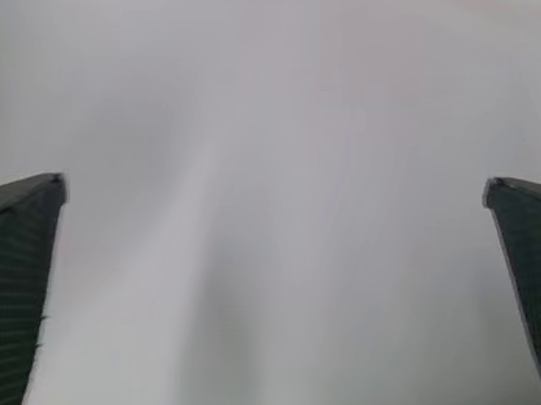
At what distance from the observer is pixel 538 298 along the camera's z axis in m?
0.091

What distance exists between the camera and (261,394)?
0.156 m

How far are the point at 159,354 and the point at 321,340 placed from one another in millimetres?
43

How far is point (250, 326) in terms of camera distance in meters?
0.163

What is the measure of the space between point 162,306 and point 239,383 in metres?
0.027

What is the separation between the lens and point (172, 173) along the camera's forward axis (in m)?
0.176

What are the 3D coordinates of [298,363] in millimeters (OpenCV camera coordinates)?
(7, 41, 163)

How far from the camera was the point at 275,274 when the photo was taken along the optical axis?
0.172m

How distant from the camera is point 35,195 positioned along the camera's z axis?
8.6 cm

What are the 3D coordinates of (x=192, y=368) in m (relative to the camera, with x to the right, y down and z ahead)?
(-0.019, 0.040, 0.153)

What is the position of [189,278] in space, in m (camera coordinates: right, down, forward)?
(-0.021, 0.020, 0.163)

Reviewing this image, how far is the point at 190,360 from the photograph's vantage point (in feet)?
0.505

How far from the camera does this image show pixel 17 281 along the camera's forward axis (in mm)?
77

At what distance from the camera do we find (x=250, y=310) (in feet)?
0.541
